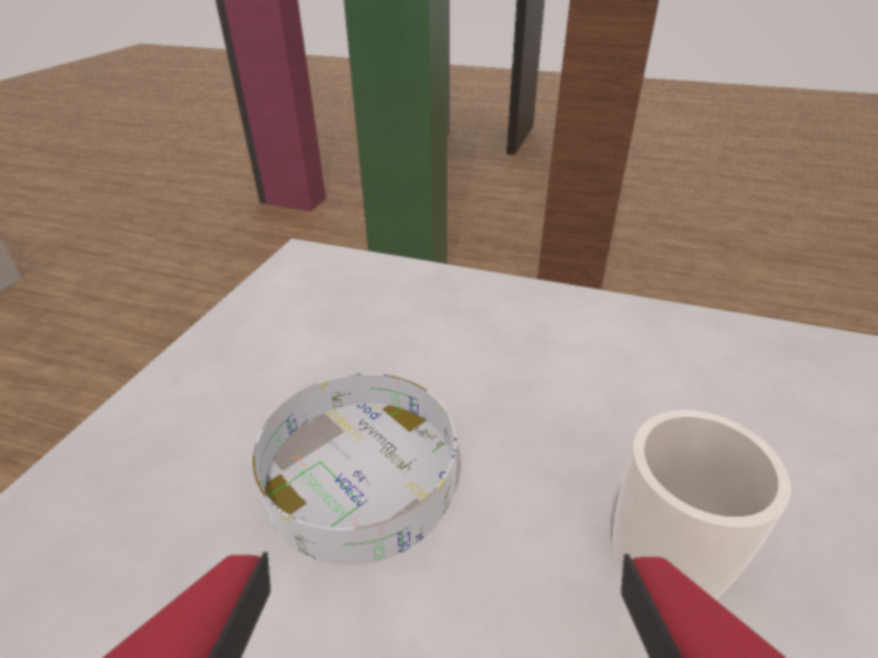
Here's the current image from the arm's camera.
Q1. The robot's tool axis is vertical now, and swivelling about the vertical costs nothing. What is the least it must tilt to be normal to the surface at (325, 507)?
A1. Around 0°

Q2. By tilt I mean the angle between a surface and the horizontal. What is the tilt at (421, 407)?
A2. Around 88°

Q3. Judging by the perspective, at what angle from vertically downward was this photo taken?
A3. Around 53°

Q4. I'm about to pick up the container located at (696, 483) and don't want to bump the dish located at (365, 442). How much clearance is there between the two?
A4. Around 7.4cm

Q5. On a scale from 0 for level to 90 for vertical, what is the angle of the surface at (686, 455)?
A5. Around 89°

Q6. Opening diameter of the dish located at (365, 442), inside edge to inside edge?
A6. Around 9.5cm

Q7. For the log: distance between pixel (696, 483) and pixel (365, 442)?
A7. Around 16.3cm

